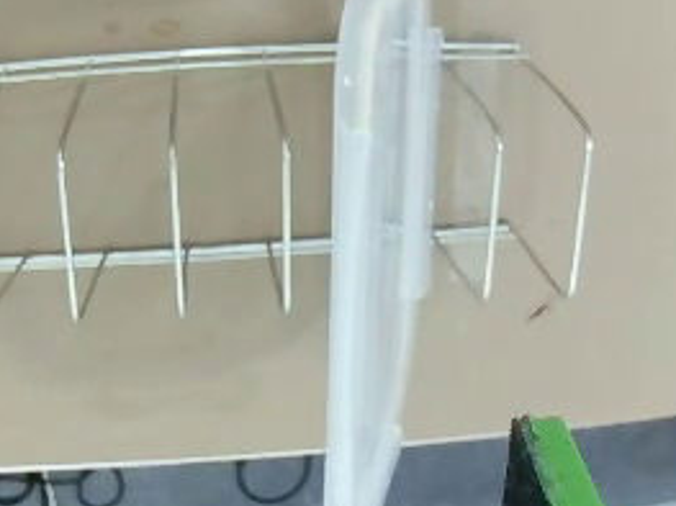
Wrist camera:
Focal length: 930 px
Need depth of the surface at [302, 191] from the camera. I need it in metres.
0.419
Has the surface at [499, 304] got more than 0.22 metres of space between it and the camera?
yes
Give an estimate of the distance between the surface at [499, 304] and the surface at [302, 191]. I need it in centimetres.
11.5
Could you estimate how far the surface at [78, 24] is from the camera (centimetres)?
37.6
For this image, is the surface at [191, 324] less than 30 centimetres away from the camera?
no
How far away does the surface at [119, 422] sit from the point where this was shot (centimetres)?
45.7
